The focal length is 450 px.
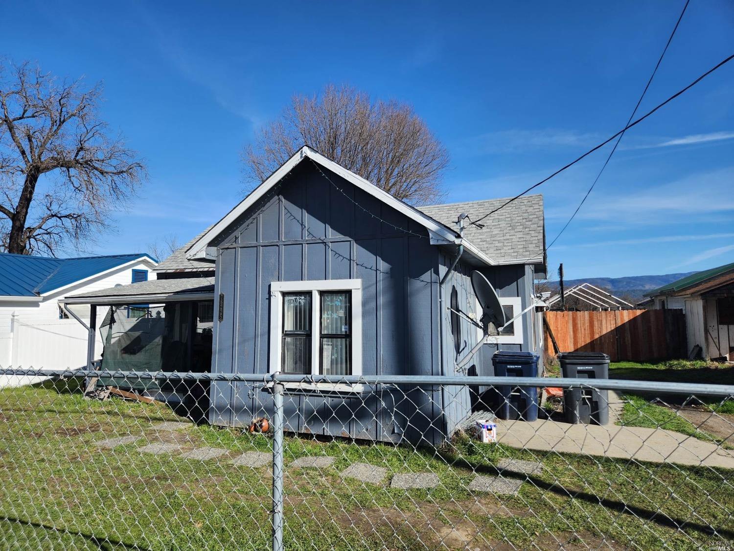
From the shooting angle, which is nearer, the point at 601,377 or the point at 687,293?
the point at 601,377

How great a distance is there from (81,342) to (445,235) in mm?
14352

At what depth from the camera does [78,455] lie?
232 inches

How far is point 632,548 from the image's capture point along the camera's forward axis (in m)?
3.55

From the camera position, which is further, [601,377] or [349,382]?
[601,377]

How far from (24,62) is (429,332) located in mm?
26241

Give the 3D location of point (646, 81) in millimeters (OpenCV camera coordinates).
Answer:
(3819, -2658, 6207)

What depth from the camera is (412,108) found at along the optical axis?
2669 cm

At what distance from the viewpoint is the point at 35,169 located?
75.7ft

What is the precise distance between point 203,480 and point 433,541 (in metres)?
2.83

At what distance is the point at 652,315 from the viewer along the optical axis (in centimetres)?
1839

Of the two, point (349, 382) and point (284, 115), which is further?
point (284, 115)

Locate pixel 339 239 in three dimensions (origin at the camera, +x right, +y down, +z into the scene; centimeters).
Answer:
(-44, -59, 740)

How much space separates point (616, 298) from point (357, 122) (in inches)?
879

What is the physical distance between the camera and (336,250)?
7.41 metres

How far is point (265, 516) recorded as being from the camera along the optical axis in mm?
4160

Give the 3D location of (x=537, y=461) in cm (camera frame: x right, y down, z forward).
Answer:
(218, 238, 581)

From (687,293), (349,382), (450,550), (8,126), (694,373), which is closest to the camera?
(349,382)

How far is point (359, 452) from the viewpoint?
643 centimetres

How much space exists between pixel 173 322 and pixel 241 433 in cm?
448

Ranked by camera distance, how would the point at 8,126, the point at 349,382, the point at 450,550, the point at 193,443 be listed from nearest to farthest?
the point at 349,382
the point at 450,550
the point at 193,443
the point at 8,126

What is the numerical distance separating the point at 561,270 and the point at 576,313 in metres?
9.36

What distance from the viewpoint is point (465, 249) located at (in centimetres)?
725
